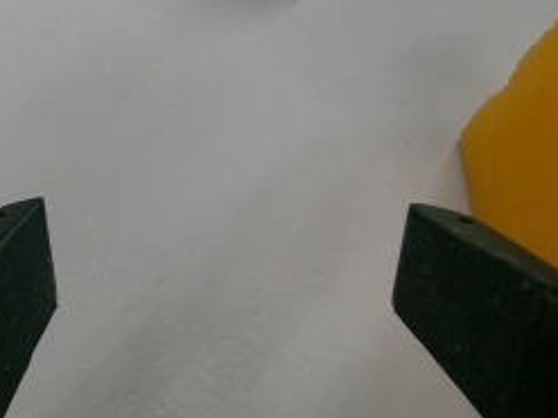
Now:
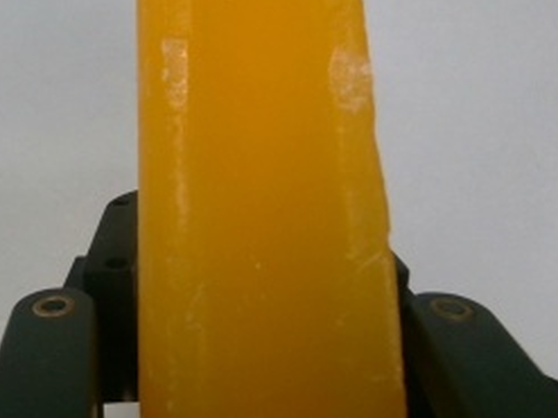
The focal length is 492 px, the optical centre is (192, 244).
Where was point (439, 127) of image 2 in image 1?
out of view
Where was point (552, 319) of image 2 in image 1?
out of view
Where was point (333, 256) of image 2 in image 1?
out of view
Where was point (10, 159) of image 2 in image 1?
[327, 123]
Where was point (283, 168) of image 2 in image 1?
out of view
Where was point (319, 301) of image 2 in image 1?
out of view
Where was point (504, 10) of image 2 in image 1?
out of view
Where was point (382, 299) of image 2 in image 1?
out of view
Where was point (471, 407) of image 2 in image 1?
on the gripper
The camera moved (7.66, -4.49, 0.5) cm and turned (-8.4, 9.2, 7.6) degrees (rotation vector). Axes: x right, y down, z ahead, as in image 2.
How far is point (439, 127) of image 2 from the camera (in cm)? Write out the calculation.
Match in image 1: out of view, so can't triangulate
Depth: about 18.5 cm
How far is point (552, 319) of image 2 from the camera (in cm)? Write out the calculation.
Match in image 1: out of view, so can't triangulate
Depth: about 17.7 cm
